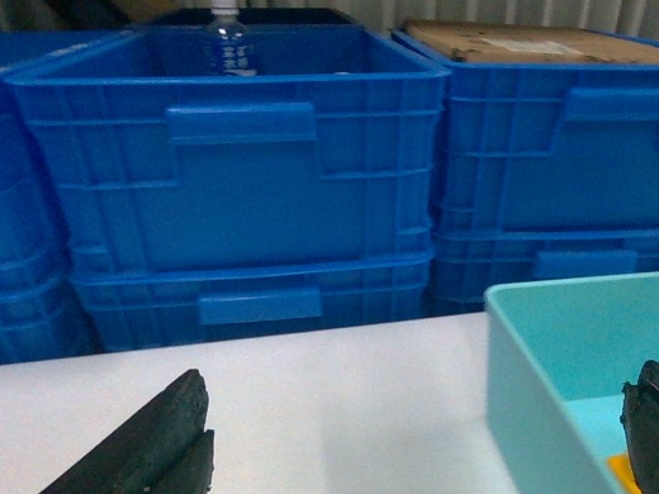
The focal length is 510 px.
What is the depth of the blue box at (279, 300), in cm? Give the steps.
Physical size ≈ 29.9 cm
Endpoints: (90, 314), (422, 290)
Apparent size = sqrt((422 - 90)^2 + (314 - 290)^2) = 333 px
Depth = focal length * physical size / apparent size = 510 * 29.9 / 333 = 45.8 cm
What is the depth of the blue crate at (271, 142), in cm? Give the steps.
Physical size ≈ 29.4 cm
Endpoints: (47, 158), (433, 131)
Apparent size = sqrt((433 - 47)^2 + (158 - 131)^2) = 387 px
Depth = focal length * physical size / apparent size = 510 * 29.4 / 387 = 38.7 cm
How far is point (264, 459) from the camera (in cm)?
33.8
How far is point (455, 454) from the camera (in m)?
0.339
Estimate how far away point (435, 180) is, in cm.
50.3
